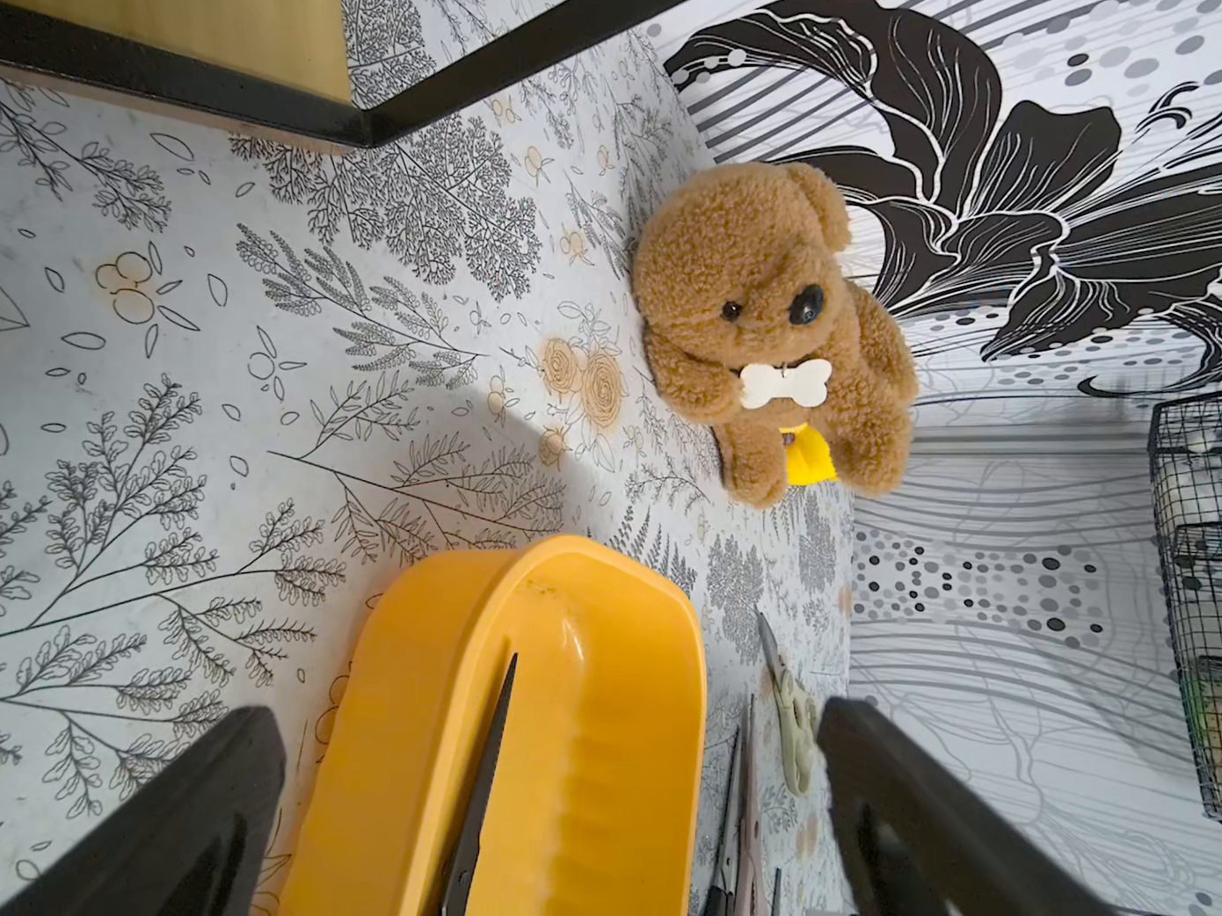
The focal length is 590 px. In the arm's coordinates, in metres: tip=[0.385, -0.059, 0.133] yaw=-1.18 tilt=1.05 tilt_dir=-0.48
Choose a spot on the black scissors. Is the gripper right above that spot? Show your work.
Black scissors: at (467, 852)
Spot straight below the gripper: (195, 618)
Offset right in the picture ≈ 0.096 m
Offset up in the picture ≈ -0.095 m
Picture right, in the arm's axes = (cos(yaw), sin(yaw)) = (cos(-1.18), sin(-1.18)) = (0.381, -0.925)
Picture up, in the arm's axes = (-sin(yaw), cos(yaw)) = (0.925, 0.381)
Move = offset right × picture right + offset up × picture up = 0.096 × (0.381, -0.925) + (-0.095) × (0.925, 0.381) = (-0.051, -0.125) m
Target = tip + move = (0.385, -0.059) + (-0.051, -0.125) = (0.334, -0.184) m
Length of the move = √((-0.051)² + (-0.125)²) = 0.135 m
Lined up (within 0.02 m)? 0.135 ≥ 0.02, so no
